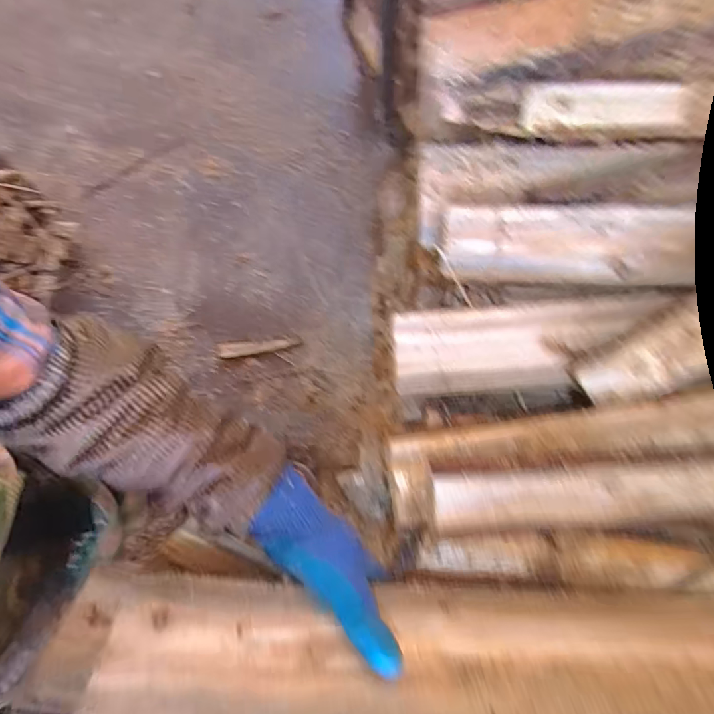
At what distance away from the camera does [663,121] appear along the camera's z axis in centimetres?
34.6

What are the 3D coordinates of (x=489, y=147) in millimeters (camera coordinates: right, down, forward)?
(120, -189, 390)

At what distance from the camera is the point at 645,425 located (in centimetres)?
36.6

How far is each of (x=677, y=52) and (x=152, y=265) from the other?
1385 mm

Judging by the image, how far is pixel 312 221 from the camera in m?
1.387

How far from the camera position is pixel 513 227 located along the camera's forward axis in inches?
15.30

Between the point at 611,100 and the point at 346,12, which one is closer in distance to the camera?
the point at 611,100

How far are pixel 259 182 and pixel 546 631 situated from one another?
1.445m

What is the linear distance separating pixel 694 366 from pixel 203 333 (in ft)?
3.903

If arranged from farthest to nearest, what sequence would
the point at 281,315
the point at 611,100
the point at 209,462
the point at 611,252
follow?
the point at 281,315, the point at 611,252, the point at 611,100, the point at 209,462

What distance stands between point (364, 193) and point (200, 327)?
2.202ft

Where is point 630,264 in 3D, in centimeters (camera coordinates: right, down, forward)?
(24.8, -8.4, 39.0)

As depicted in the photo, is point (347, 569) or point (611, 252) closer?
point (347, 569)

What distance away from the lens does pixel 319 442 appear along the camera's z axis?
1.205 metres

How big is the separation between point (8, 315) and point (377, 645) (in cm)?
30.0

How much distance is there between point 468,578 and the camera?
1.151 feet

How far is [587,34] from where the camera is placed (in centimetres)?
32.1

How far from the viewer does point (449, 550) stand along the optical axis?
0.363 m

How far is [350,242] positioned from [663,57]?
1046 mm

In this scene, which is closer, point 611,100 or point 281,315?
point 611,100

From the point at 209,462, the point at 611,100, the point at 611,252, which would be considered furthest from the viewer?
the point at 611,252

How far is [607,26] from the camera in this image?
31.7cm

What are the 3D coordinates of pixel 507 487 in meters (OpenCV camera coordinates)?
(0.117, 0.102, 0.335)
